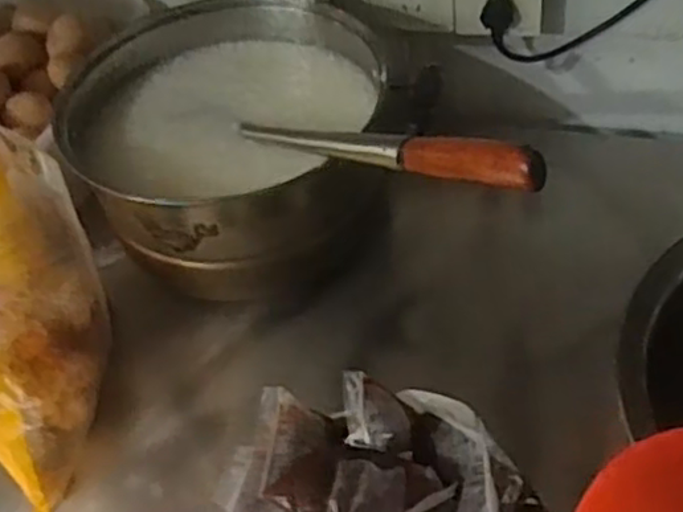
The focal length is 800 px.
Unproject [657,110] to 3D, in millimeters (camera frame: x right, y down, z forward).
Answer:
(343, -159, 850)

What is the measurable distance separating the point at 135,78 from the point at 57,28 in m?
0.13

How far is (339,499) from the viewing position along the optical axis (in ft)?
1.64

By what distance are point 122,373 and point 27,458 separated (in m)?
0.16

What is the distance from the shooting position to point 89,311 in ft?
2.21

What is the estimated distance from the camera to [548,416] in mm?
663

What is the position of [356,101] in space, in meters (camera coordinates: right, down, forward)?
(0.014, -0.140, 0.733)

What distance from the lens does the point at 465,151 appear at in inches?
18.59

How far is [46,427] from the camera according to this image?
0.63 metres

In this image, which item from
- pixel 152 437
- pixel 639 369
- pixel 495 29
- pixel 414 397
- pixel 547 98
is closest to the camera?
pixel 639 369

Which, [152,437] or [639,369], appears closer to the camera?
[639,369]

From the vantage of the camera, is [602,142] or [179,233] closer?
[179,233]

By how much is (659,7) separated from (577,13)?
80 millimetres

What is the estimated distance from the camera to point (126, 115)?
0.75m

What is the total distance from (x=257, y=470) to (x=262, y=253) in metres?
0.21

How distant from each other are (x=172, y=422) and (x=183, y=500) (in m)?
0.08

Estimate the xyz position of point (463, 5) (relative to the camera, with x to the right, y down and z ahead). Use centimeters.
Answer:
(12.0, -24.5, 78.5)

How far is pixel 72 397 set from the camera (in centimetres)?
64.8

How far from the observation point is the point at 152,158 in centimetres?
70.9

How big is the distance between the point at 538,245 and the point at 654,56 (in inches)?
10.37

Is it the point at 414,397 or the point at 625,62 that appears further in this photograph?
the point at 625,62

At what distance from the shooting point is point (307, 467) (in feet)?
1.78

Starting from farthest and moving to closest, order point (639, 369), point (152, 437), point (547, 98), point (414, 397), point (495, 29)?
point (547, 98) > point (495, 29) > point (152, 437) > point (414, 397) > point (639, 369)
